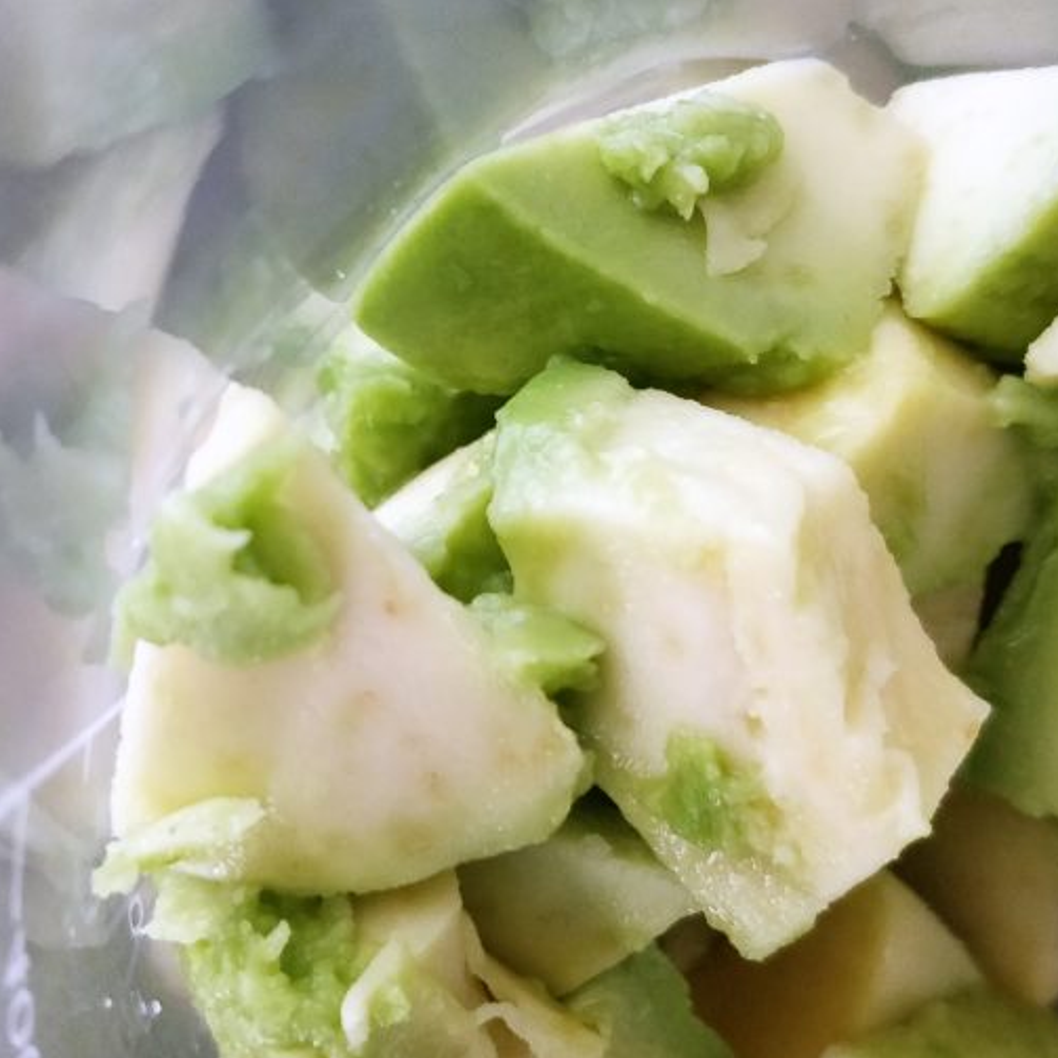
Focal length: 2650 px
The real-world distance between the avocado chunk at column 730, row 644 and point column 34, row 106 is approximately 6 cm.
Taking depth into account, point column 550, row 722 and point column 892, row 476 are 2 cm apart.
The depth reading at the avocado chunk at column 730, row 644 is 13 cm.
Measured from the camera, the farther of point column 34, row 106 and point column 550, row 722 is point column 34, row 106.
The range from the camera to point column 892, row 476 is 14 cm.
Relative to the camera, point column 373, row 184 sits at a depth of 18 cm.
